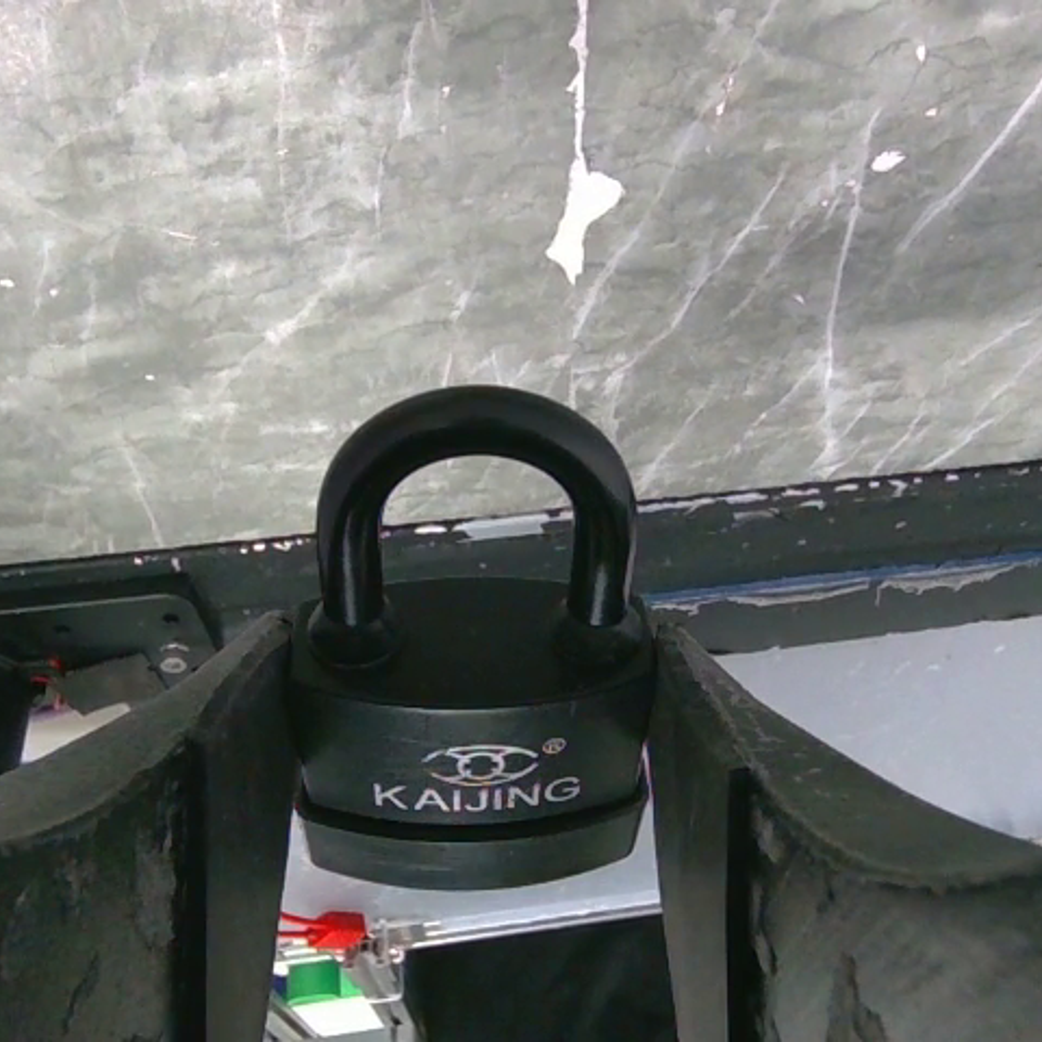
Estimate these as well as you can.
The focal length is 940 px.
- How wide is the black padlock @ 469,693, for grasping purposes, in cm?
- 4.9 cm.
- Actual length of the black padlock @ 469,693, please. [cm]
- 6.9 cm.
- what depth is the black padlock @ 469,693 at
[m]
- 0.122 m.
